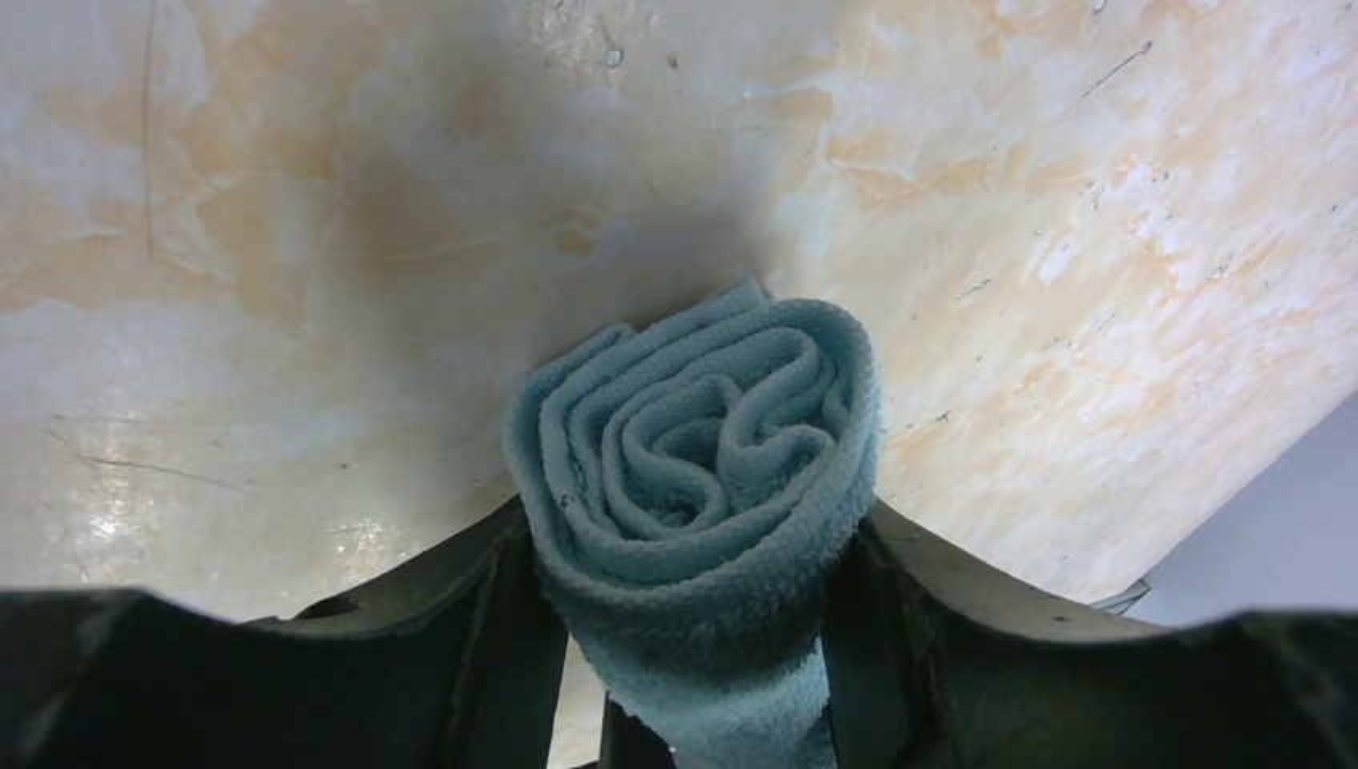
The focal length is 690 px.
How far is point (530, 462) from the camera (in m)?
0.12
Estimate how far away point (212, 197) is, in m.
0.08
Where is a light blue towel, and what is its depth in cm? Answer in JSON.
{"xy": [691, 433], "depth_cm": 12.0}
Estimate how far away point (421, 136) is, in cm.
9.1
